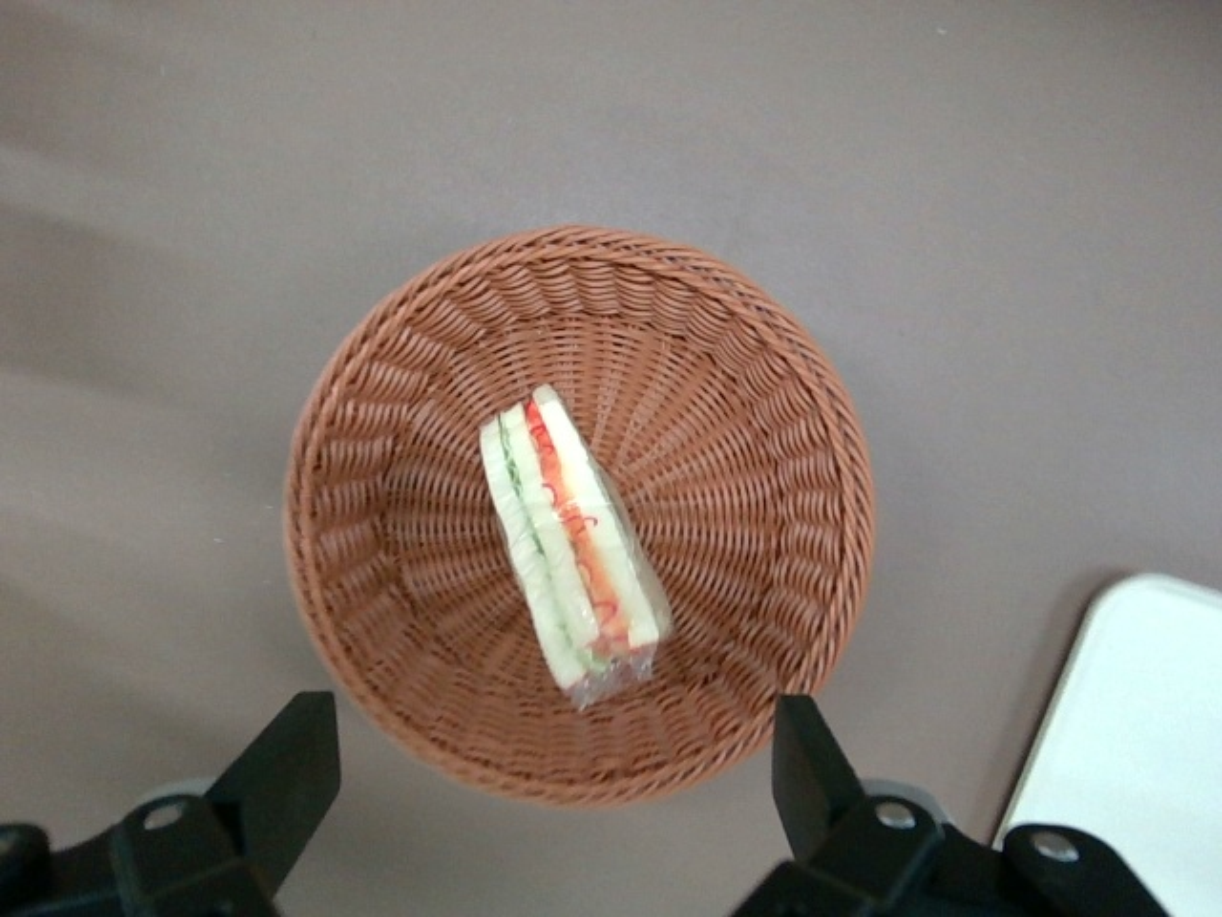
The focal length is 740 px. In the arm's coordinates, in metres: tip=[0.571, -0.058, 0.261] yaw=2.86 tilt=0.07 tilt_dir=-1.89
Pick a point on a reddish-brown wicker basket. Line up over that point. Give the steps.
Reddish-brown wicker basket: at (707, 402)
Going straight down, the gripper lands at: (585, 555)
Offset right in the image: about 0.064 m
Offset up in the image: about 0.064 m
Image right, in the arm's axes = (cos(yaw), sin(yaw)) = (cos(2.86), sin(2.86)) = (-0.961, 0.278)
Image up, in the arm's axes = (-sin(yaw), cos(yaw)) = (-0.278, -0.961)
Move = offset right * image right + offset up * image up = 0.064 * (-0.961, 0.278) + 0.064 * (-0.278, -0.961) = (-0.079, -0.044) m
Goal = tip + move = (0.571, -0.058) + (-0.079, -0.044) = (0.492, -0.102) m
Distance to move = sqrt((-0.079)^2 + (-0.044)^2) = 0.090 m
Already lined up (within 0.02 m)? 0.090 >= 0.02, so no
